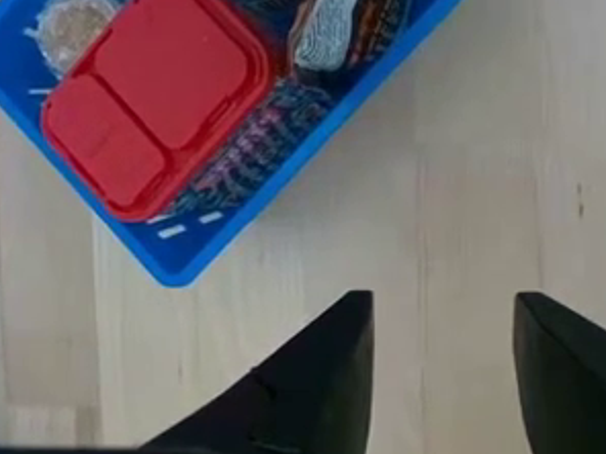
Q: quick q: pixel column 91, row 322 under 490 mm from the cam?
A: yes
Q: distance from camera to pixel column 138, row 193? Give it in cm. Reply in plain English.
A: In this image, the depth of pixel column 138, row 193 is roughly 19.1 cm.
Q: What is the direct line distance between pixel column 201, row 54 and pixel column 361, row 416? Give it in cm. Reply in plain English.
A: Taking depth into account, pixel column 201, row 54 and pixel column 361, row 416 are 12.3 cm apart.
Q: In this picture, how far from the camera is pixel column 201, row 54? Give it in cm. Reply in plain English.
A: In camera coordinates, pixel column 201, row 54 has a depth of 18.2 cm.
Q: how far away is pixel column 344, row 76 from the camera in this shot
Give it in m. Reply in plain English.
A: In camera coordinates, pixel column 344, row 76 has a depth of 0.211 m.
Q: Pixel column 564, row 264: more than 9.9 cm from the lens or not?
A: yes
